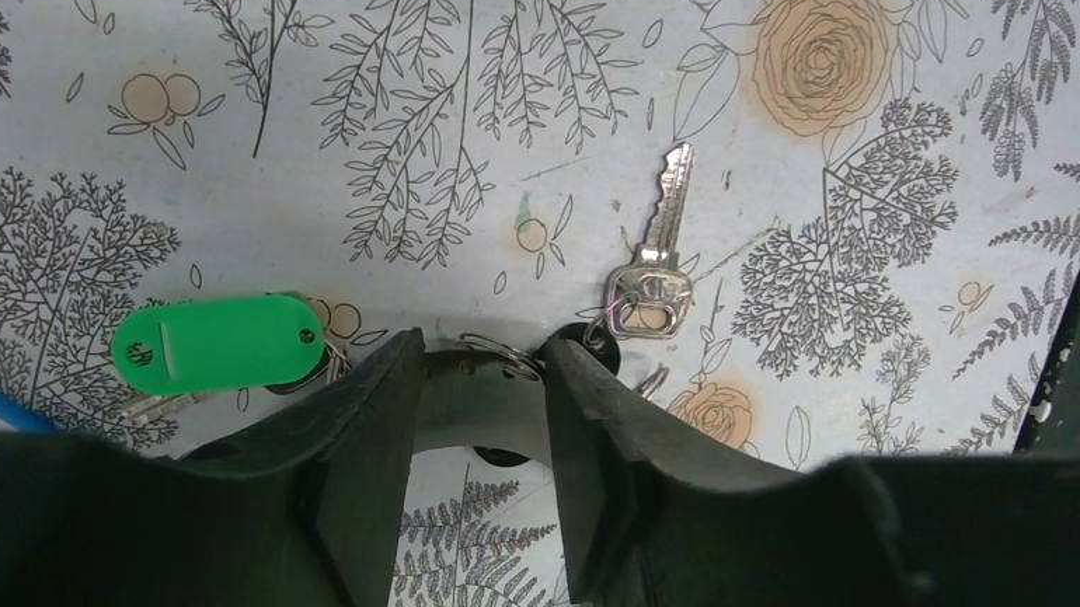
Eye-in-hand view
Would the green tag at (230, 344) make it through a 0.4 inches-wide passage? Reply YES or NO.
NO
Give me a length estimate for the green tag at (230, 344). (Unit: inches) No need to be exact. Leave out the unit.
2
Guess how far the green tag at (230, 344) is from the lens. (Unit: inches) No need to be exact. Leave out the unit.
6
